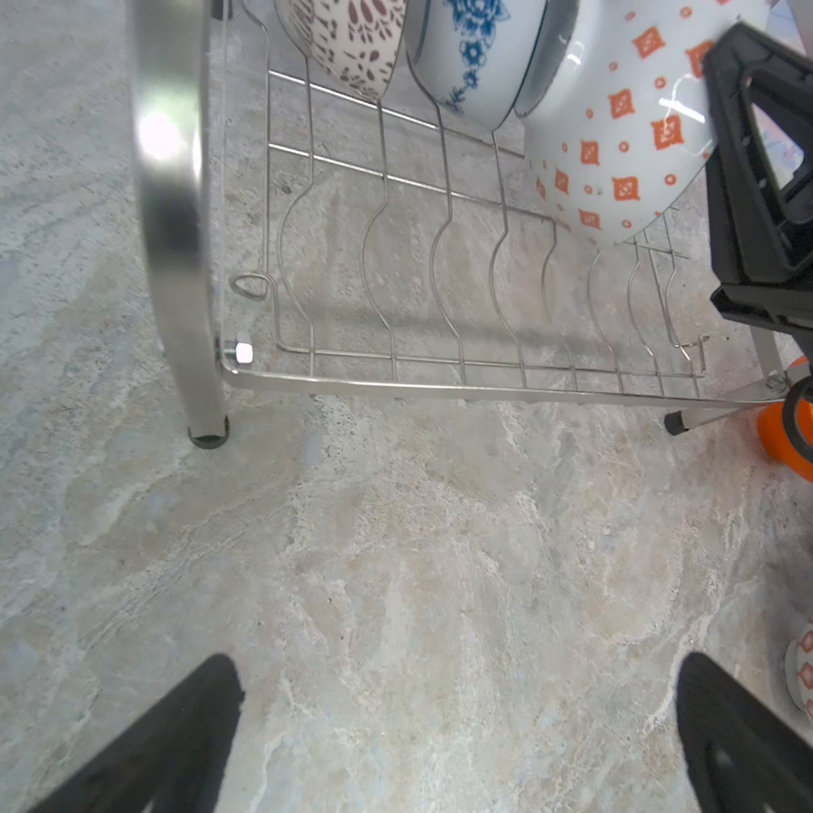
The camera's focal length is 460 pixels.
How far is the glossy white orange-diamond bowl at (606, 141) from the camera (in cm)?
17.2
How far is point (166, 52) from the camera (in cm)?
8.1
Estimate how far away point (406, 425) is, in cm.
24.2
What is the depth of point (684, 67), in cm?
16.2
